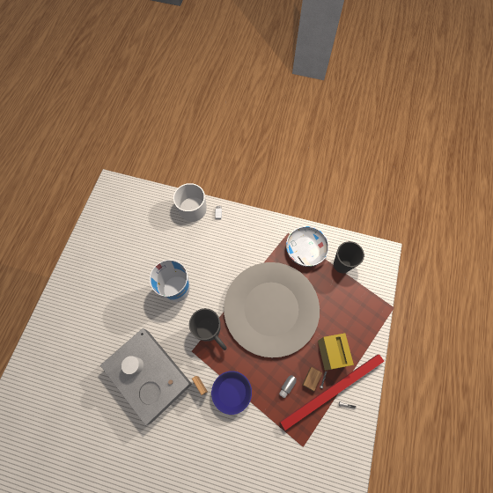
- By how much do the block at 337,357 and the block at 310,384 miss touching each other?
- 11 mm
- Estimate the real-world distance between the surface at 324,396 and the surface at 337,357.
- 99 mm
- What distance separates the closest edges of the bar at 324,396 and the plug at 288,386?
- 36 mm
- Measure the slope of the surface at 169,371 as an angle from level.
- 0°
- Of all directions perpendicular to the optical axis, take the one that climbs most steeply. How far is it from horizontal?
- 21°
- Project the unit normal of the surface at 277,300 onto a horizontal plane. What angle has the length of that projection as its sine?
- 0°
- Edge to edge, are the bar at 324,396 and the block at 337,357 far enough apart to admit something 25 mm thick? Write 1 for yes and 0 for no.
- 0
